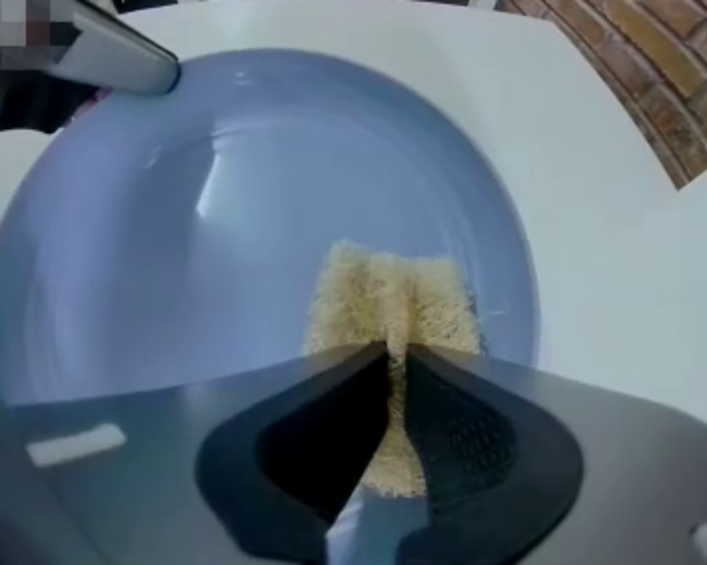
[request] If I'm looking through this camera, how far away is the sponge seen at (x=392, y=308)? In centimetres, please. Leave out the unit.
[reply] 12.6
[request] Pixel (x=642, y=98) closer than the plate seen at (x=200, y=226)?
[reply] nope
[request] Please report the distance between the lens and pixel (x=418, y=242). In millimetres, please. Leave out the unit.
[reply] 141
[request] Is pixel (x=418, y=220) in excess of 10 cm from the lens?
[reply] yep
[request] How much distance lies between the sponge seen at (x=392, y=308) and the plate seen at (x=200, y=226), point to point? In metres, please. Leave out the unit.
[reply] 0.105
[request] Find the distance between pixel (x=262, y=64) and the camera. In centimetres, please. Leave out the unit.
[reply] 14.3
